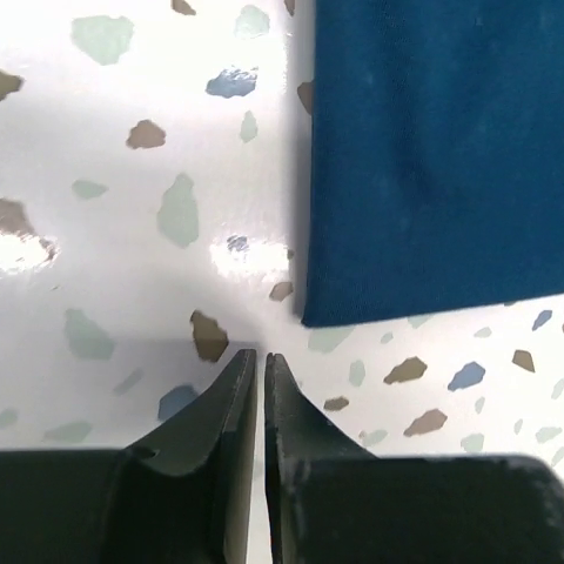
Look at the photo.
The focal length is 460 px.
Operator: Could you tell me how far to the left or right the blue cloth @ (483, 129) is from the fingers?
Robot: Right: 72 millimetres.
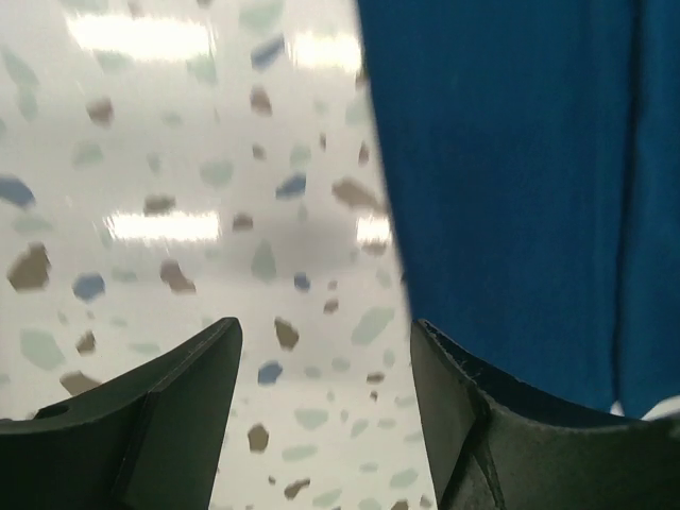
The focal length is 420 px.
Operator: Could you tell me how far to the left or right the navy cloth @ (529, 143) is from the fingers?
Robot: Right: 97 millimetres.
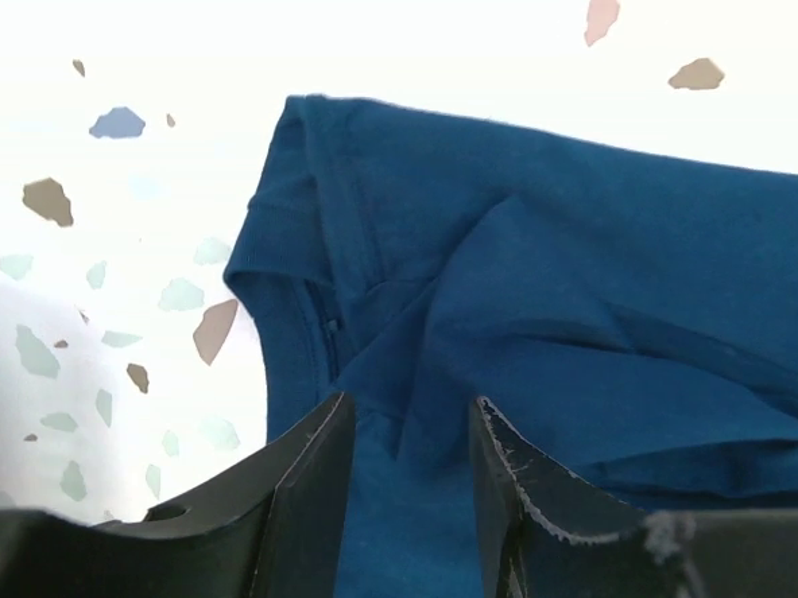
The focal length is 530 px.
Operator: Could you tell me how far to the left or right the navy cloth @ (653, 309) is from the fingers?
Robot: Right: 85 millimetres.
